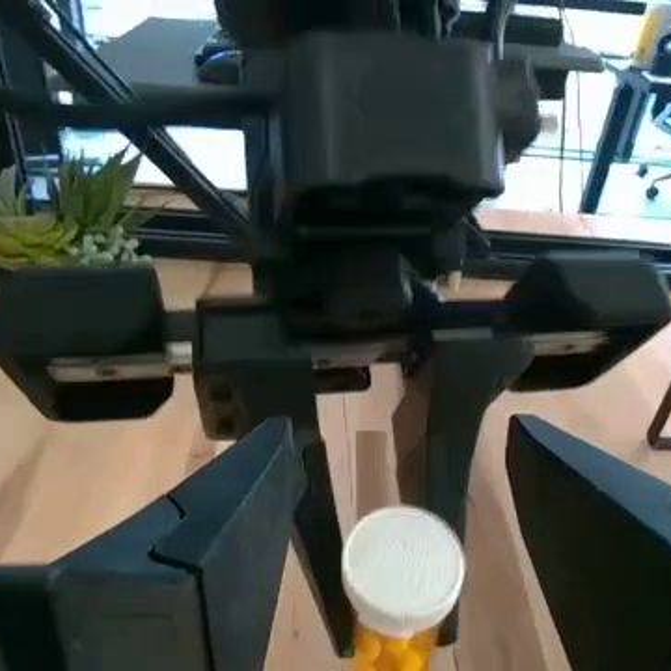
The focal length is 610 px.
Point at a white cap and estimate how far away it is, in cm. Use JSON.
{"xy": [401, 556], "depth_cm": 12.8}
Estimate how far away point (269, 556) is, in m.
0.084
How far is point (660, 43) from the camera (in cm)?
201.0
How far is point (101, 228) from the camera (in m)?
0.448
